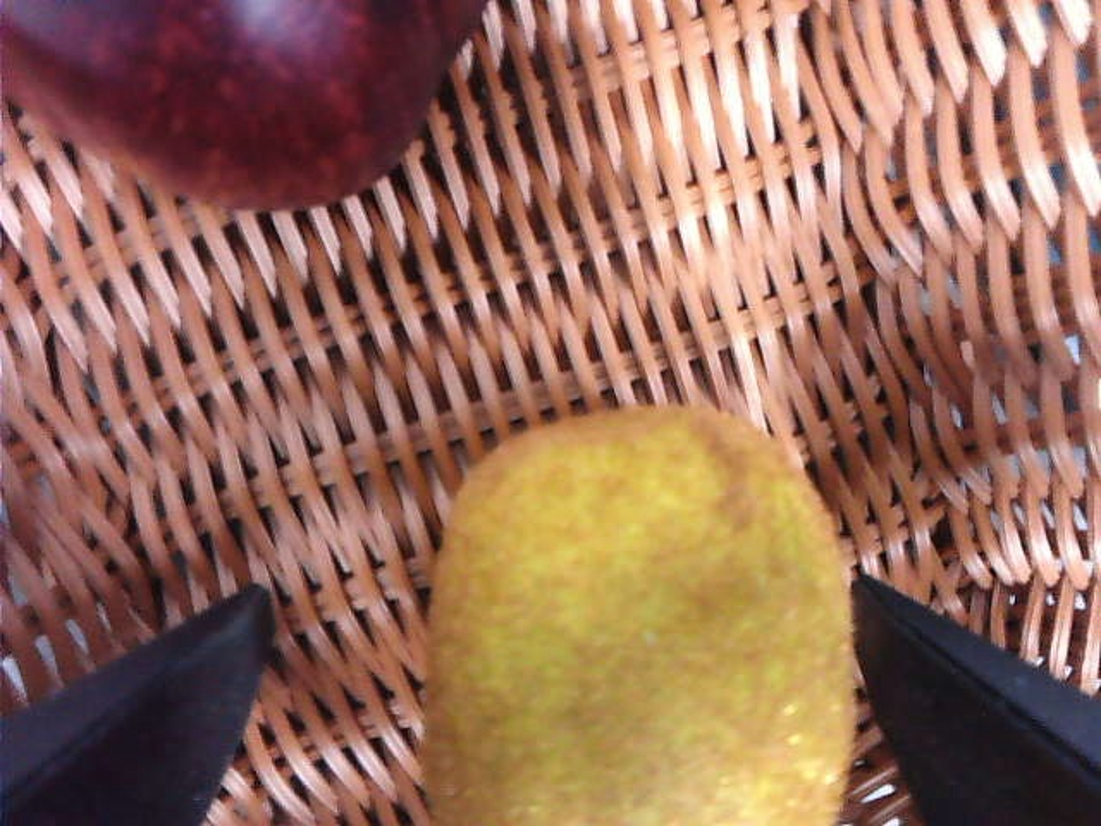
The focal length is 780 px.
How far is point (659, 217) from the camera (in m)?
0.132
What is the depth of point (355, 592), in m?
0.135
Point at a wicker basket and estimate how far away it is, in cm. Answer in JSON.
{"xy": [604, 257], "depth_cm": 13.2}
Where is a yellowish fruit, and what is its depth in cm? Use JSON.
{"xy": [637, 618], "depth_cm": 8.9}
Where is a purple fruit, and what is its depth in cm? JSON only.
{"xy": [239, 88], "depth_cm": 8.1}
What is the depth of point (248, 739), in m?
0.135
